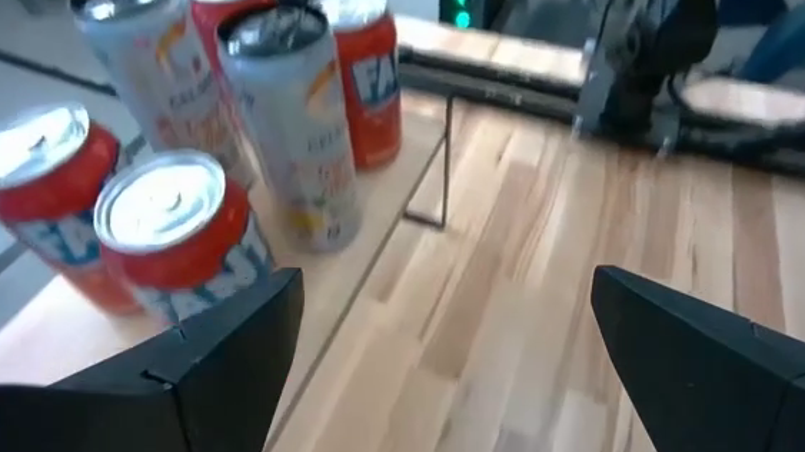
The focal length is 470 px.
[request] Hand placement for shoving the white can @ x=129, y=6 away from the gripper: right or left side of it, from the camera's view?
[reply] Right.
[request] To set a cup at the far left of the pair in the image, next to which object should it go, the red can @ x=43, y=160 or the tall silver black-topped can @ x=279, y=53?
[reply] The red can.
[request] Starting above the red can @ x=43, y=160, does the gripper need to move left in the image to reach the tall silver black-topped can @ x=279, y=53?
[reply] No.
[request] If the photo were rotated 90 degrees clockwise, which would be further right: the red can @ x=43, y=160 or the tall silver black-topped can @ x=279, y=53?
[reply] The tall silver black-topped can.
